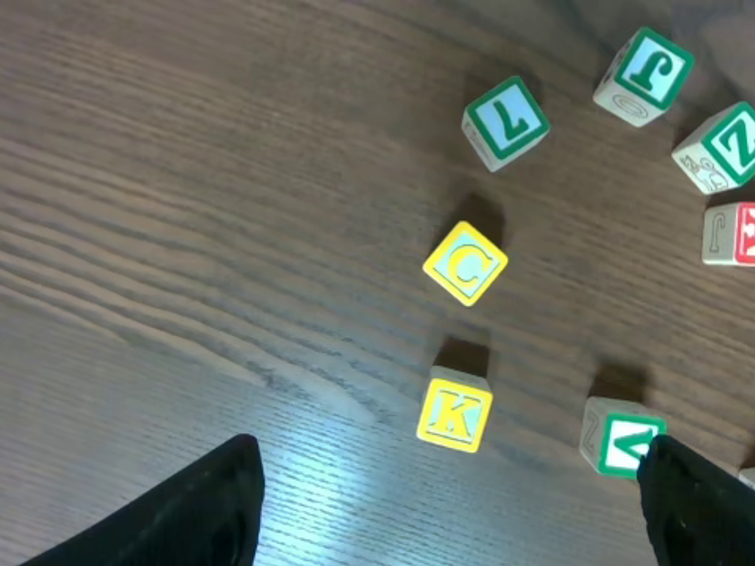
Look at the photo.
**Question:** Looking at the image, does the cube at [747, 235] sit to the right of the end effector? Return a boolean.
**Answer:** true

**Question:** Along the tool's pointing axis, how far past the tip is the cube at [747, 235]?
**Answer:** 159 mm

